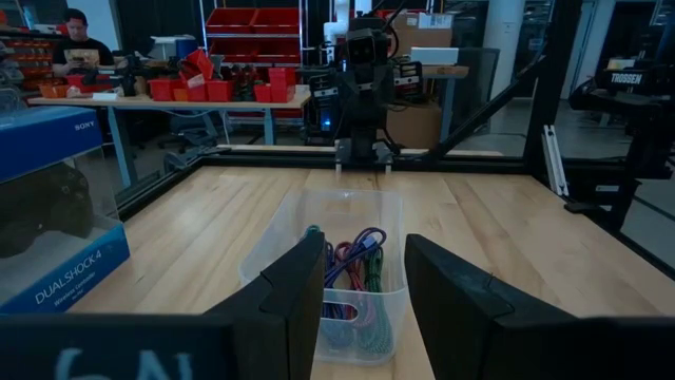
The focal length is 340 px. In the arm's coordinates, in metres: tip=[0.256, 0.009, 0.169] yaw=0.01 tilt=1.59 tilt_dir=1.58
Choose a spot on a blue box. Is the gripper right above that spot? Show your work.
Blue box: pixel (64, 247)
Going straight down, the gripper lands: below the image
Error right in the image ≈ -0.291 m
Error up in the image ≈ 0.211 m
Image right, in the arm's axes = (cos(yaw), sin(yaw)) = (cos(0.01), sin(0.01)) = (1.000, 0.010)
Image up, in the arm's axes = (-sin(yaw), cos(yaw)) = (-0.010, 1.000)
Move = error right × image right + error up × image up = -0.291 × (1.000, 0.010) + 0.211 × (-0.010, 1.000) = (-0.293, 0.208) m
Target = tip + move = (0.256, 0.009) + (-0.293, 0.208) = (-0.037, 0.217) m
Length of the move = √((-0.293)² + 0.208²) = 0.359 m
Lined up (within 0.02 m)? 0.359 ≥ 0.02, so no
